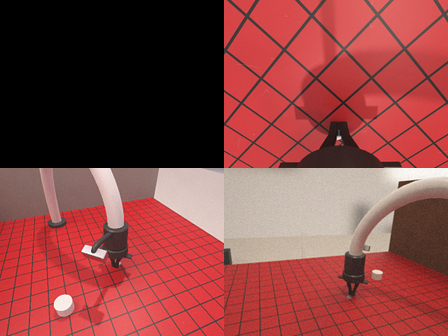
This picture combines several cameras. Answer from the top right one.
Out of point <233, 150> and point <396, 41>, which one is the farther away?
Point <233, 150>.

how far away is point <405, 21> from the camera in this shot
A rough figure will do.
~132 mm.

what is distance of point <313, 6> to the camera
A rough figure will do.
~128 mm.

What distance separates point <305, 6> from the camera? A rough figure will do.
~128 mm.

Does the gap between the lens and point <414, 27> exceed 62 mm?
Yes.

